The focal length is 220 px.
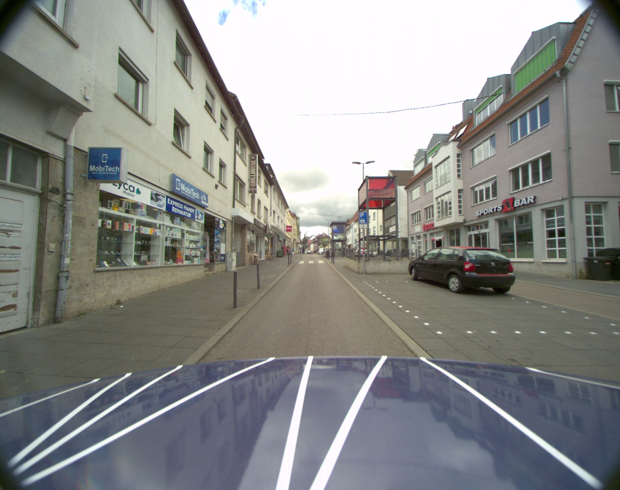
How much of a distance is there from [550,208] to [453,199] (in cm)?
692

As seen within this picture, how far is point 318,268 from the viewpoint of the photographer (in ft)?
52.2

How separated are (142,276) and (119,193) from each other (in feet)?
7.27

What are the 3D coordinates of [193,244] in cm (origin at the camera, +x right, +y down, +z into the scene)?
(-475, -13, 880)

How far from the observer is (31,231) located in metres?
3.73

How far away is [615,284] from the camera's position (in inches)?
356

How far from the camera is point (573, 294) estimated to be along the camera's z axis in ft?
24.8

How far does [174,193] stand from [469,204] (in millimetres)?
19795

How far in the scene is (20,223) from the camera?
11.9 ft

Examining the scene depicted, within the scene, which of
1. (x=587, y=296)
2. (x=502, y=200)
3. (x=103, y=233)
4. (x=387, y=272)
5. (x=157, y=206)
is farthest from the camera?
(x=502, y=200)

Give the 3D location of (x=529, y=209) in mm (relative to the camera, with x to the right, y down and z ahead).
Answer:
(12496, -2144, 12467)

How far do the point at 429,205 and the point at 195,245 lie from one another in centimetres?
2264

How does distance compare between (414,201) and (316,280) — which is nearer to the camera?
(316,280)

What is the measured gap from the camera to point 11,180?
3.74 metres

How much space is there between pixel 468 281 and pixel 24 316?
9.72 m

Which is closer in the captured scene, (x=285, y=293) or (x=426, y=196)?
(x=285, y=293)

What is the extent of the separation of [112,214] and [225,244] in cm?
680

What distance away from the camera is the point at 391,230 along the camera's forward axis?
34081mm

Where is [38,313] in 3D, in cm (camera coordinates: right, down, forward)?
(-469, 112, 374)

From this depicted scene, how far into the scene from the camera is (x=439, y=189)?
791 inches

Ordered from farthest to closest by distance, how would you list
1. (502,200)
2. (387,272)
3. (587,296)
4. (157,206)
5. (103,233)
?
(502,200) > (387,272) > (587,296) > (157,206) > (103,233)

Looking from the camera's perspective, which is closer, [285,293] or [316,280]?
[285,293]

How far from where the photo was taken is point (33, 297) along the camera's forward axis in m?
3.69
